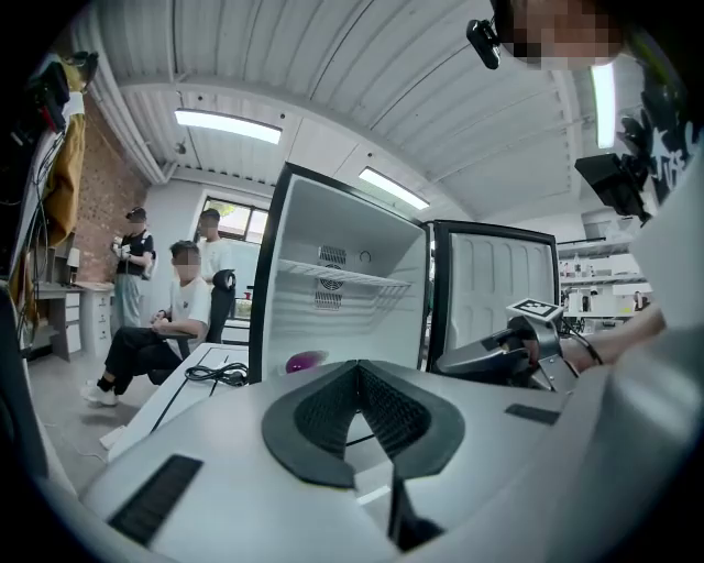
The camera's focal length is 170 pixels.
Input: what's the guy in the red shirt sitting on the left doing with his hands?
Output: his shirt is white, not red; his hands are near his lap
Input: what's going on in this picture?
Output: a wide fisheye view from a gripper shows a small fridge in a workshop-like room, with a few people in the background and someone holding a device on the right.
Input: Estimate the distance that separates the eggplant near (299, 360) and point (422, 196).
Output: 10.1 ft
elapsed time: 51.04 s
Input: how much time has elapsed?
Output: 51.04 seconds have elapsed.
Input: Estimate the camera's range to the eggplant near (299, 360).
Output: 1.0 ft
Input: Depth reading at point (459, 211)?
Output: 8.3 ft
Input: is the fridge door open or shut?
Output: it's open
